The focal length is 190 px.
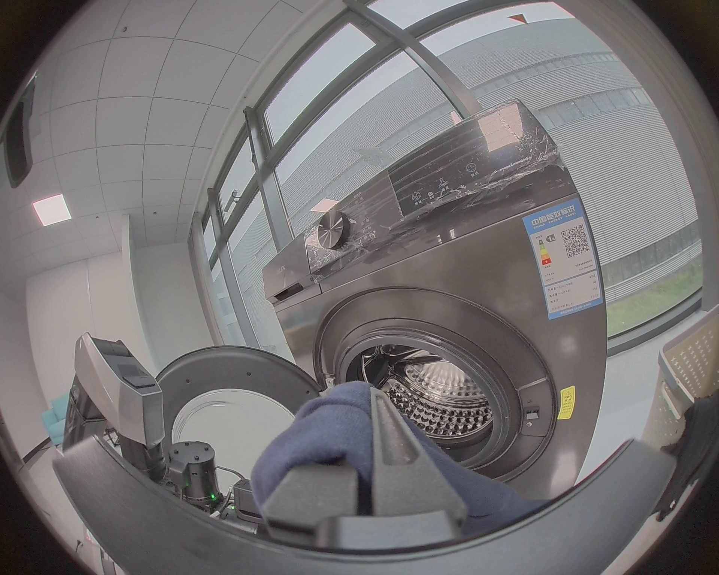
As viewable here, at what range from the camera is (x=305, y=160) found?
1328 millimetres

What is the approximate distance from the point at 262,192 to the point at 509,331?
5.922 feet

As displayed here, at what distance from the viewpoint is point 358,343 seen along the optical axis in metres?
0.322

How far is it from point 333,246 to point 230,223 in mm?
2520

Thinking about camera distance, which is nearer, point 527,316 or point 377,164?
point 527,316

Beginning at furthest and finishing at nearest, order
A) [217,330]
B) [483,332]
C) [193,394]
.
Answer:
[217,330], [193,394], [483,332]

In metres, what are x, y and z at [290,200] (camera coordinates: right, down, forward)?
(-0.576, -0.725, 1.490)

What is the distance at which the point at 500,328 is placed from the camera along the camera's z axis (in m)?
0.185

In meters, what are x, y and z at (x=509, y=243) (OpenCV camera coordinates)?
(0.149, -0.043, 0.162)

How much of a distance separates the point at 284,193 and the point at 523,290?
1.783 metres

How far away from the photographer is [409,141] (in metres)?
0.909

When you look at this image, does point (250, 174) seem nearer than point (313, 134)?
No

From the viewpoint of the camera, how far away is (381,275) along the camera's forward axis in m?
0.259

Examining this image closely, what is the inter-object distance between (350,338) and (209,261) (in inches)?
135.22

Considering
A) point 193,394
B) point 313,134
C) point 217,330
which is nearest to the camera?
point 193,394

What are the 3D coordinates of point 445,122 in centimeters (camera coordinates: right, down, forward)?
(44.0, -85.1, 76.2)

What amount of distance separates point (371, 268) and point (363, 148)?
117.0 centimetres

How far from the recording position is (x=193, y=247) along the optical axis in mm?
2647

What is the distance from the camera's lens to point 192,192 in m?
2.103

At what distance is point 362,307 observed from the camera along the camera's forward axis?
30.5 centimetres

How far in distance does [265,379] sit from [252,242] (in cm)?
190.2

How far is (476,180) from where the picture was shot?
0.159m

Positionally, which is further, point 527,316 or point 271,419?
point 271,419
